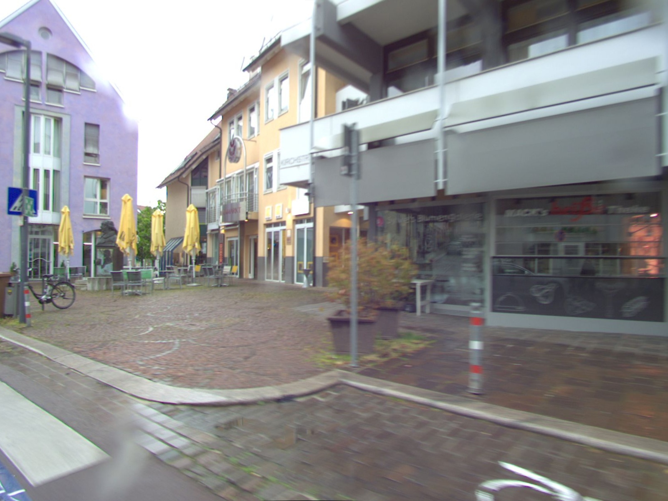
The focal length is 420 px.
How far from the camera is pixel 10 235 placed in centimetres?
2006

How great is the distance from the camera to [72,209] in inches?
854

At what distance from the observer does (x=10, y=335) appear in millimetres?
7241

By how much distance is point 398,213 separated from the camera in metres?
11.3

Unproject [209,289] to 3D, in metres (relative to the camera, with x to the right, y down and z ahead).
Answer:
(-5.04, 1.54, 16.58)

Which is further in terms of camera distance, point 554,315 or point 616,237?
point 616,237

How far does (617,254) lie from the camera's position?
9.29 m

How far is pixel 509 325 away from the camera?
8.08 metres

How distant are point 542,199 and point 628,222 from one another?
5.51 feet

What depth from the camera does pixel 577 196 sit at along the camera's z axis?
31.5 ft

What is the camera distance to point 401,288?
612 cm

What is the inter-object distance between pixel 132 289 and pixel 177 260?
2005cm

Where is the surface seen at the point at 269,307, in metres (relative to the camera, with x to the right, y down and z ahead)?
(-1.68, 1.45, 10.77)

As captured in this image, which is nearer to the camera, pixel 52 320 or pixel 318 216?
pixel 52 320

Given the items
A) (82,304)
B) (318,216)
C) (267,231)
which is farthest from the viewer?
(267,231)

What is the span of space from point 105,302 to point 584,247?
1268cm

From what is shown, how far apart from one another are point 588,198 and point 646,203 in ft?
5.77

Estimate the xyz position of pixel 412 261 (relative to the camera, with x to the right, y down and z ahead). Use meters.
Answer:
(1.26, 0.17, 6.84)

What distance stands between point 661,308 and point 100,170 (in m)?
24.5

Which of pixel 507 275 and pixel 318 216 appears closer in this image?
pixel 507 275

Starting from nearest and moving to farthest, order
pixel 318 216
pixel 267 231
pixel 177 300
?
pixel 177 300
pixel 318 216
pixel 267 231

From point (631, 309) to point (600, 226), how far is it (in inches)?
104

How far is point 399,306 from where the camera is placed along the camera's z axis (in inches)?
263
